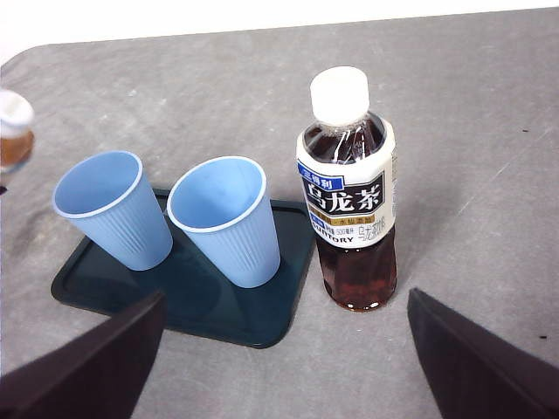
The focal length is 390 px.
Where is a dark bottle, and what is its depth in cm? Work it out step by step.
Pixel: (346, 157)
Edge pixels: (304, 189), (393, 188)
Apparent size = √((393 - 304)² + (189 - 188)²) = 89 px
True size ≈ 5.5 cm
Distance = focal length × true size / apparent size = 390 × 5.5 / 89 = 24.1 cm
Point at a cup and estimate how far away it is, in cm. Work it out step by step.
Pixel: (103, 195)
Edge pixels: (74, 167), (172, 243)
Apparent size = √((172 - 74)² + (243 - 167)²) = 124 px
True size ≈ 12.0 cm
Distance = focal length × true size / apparent size = 390 × 12.0 / 124 = 37.7 cm
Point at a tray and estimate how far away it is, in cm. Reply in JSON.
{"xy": [210, 307], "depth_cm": 37.1}
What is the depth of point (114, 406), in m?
0.093
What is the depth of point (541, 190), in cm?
39.1
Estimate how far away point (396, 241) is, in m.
0.385
